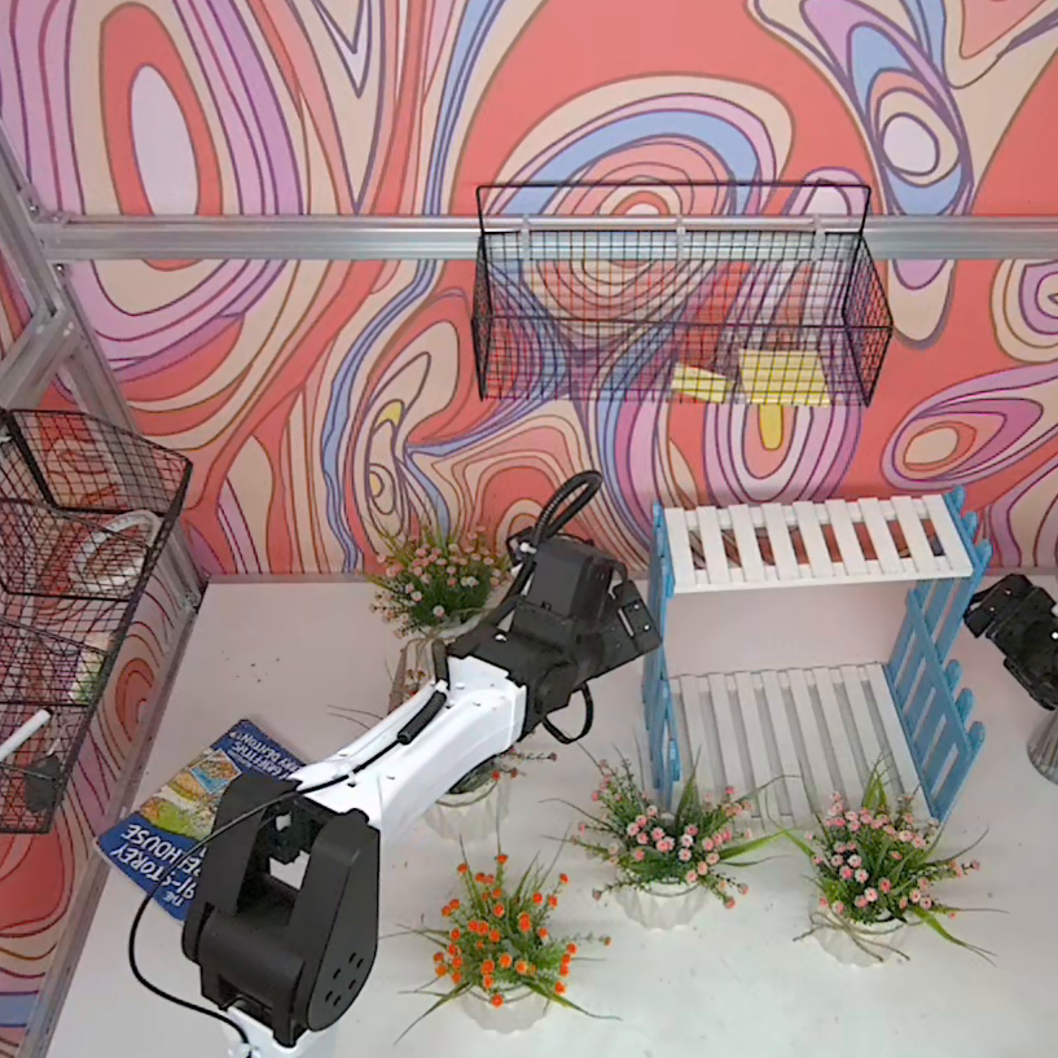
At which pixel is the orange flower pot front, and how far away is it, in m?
(492, 956), 0.752 m
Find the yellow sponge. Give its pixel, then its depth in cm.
(763, 383), 85.0 cm
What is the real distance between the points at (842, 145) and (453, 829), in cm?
75.3
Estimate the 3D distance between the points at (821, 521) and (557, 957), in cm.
46.3
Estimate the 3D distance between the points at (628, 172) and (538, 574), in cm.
43.9
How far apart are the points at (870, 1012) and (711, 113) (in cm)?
83.8
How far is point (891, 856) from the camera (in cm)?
81.2
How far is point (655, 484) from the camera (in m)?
1.169
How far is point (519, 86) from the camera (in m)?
0.844
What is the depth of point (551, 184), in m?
0.901
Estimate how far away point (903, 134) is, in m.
0.875
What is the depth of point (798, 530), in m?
0.890
